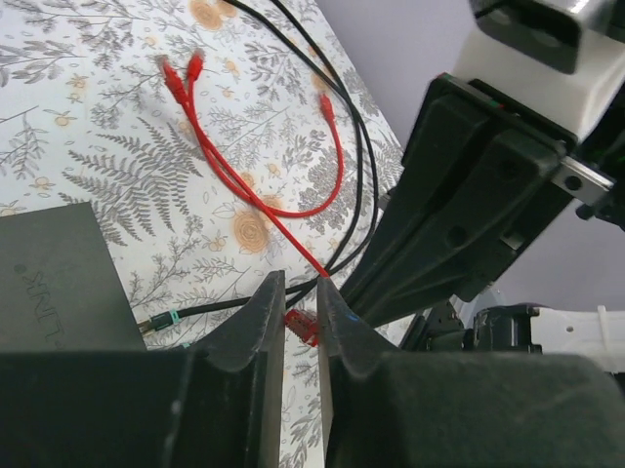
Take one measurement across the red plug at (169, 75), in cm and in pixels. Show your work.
Physical size ≈ 5.6 cm
Endpoints: (157, 57), (187, 102)
Apparent size = √((187 - 157)² + (102 - 57)²) = 54 px
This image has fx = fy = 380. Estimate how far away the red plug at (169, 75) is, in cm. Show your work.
Depth = focal length × physical size / apparent size = 380 × 5.6 / 54 = 39.4 cm
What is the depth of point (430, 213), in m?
0.167
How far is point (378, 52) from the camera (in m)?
0.641
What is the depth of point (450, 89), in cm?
15.6
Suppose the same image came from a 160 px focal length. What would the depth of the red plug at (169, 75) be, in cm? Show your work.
Depth = focal length × physical size / apparent size = 160 × 5.6 / 54 = 16.6 cm
